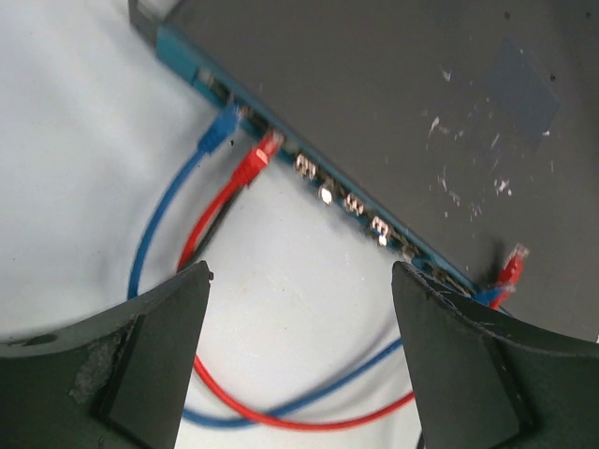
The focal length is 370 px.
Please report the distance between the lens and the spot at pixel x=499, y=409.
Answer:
6.9 centimetres.
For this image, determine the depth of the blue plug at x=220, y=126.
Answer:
20.2 centimetres.
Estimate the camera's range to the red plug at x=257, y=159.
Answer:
20.6 centimetres.
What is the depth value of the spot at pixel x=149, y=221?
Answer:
22.5 centimetres.
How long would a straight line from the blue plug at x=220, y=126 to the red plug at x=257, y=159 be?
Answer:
2.7 centimetres.
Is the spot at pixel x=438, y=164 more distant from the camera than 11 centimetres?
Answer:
Yep.
